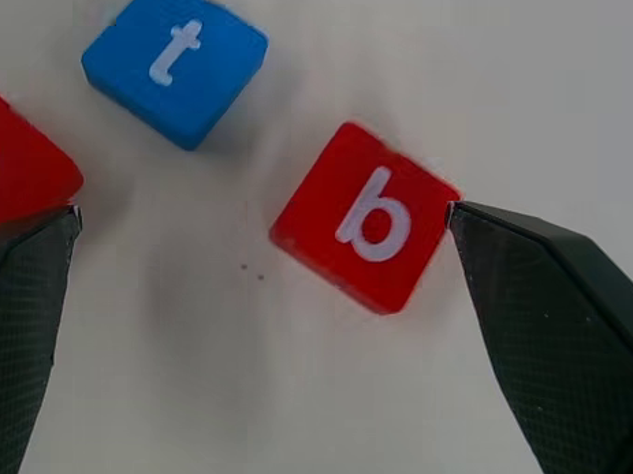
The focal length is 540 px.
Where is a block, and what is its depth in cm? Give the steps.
Position in the image: (175, 59)
Edges: (118, 17), (233, 99)
Size in pixels = sqrt((233 - 118)^2 + (99 - 17)^2) = 141 px
Real size: about 3.4 cm
Depth = focal length * real size / size in pixels = 540 * 3.4 / 141 = 13.0 cm
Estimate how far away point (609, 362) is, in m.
0.062
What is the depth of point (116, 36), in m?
0.126
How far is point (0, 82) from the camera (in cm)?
13.4
